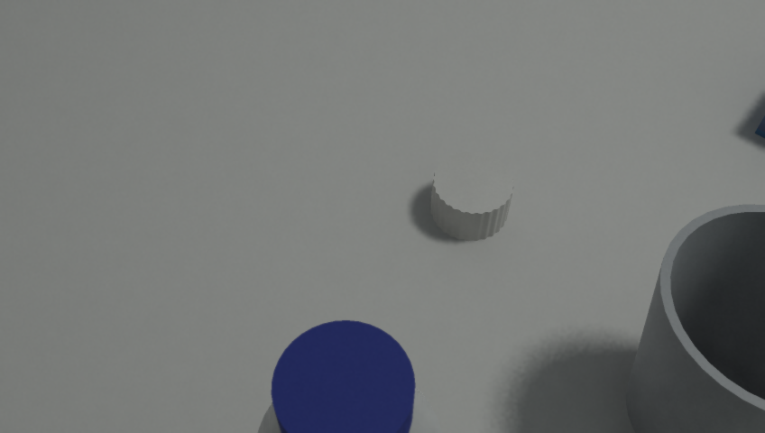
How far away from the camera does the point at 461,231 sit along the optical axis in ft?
1.075

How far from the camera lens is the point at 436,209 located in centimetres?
33.1

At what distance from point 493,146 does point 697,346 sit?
0.131 m

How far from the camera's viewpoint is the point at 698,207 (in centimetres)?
34.4

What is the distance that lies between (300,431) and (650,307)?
0.450 feet

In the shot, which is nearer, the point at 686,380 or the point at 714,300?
the point at 686,380

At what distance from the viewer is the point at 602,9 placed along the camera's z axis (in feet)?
1.404

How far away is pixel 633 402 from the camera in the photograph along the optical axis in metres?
0.273

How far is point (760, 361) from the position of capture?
0.914ft

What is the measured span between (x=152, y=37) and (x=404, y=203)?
0.585 ft

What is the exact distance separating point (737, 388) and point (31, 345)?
0.842 ft

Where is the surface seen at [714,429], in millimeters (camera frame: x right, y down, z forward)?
(100, 65, 227)

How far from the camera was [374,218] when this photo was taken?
340 millimetres

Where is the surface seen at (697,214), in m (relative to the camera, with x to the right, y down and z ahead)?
(0.143, -0.001, 0.341)

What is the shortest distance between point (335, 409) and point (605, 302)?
19.1cm

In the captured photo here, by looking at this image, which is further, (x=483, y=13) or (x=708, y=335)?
(x=483, y=13)

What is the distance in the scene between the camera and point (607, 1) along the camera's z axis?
1.418 ft

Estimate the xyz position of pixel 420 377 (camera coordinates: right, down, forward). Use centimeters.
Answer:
(1.5, 6.3, 29.4)

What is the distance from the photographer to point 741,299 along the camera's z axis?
269 millimetres

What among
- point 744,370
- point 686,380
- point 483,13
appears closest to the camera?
point 686,380

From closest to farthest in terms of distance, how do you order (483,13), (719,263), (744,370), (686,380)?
(686,380) < (719,263) < (744,370) < (483,13)

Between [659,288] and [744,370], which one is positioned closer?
[659,288]

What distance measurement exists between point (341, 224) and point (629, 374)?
0.136 metres
